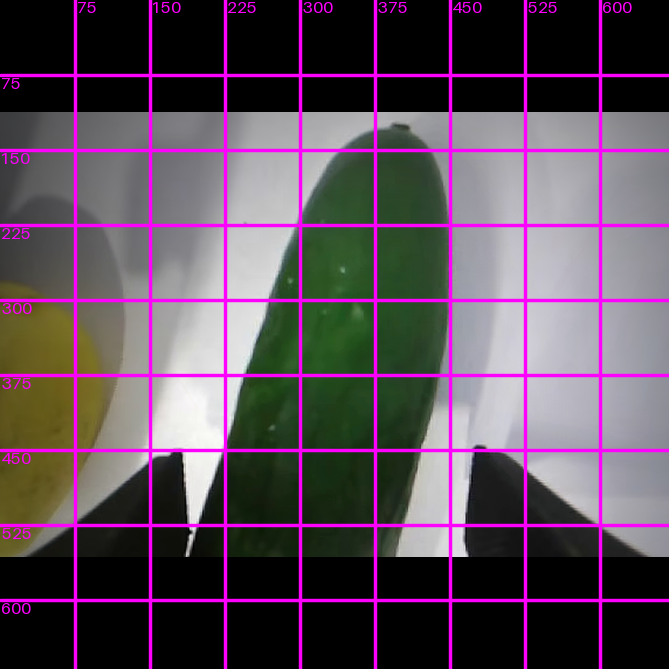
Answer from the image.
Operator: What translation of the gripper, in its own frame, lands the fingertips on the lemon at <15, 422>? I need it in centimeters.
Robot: I'd say 6.3 cm left, 1.4 cm up and 0.6 cm forward.
